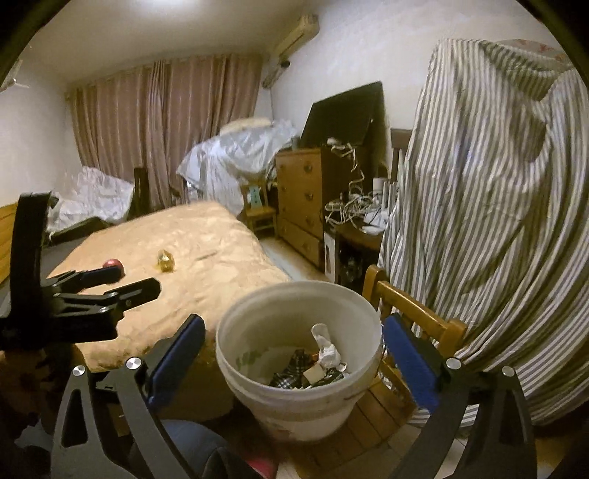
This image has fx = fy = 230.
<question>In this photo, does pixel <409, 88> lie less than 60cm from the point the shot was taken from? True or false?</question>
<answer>False</answer>
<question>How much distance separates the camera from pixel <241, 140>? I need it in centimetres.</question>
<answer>209.5</answer>
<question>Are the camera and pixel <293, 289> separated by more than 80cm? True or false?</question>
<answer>False</answer>
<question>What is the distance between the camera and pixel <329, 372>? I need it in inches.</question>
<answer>14.7</answer>
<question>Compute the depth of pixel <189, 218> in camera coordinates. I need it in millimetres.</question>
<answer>1104</answer>
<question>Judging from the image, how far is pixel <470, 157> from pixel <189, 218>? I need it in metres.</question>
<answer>1.250</answer>
